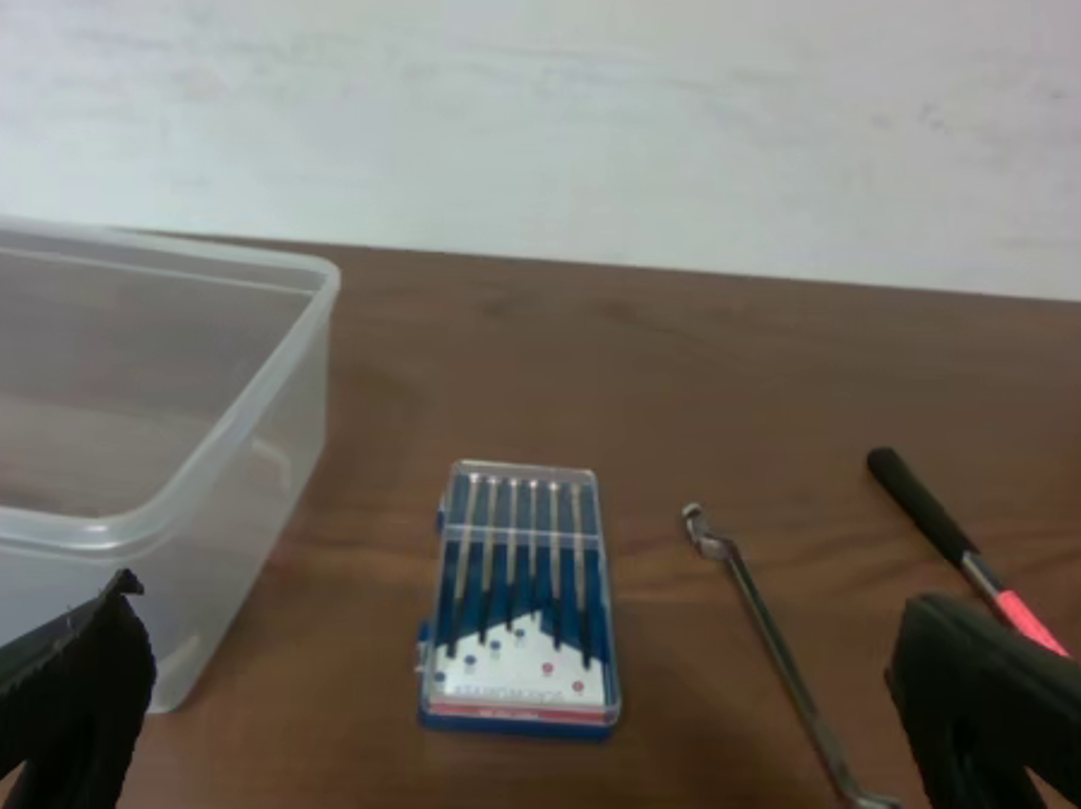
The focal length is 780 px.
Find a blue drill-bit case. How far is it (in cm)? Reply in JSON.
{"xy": [517, 654], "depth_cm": 30.0}
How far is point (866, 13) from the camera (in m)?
0.520
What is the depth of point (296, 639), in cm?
30.0
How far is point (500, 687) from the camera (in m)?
0.288
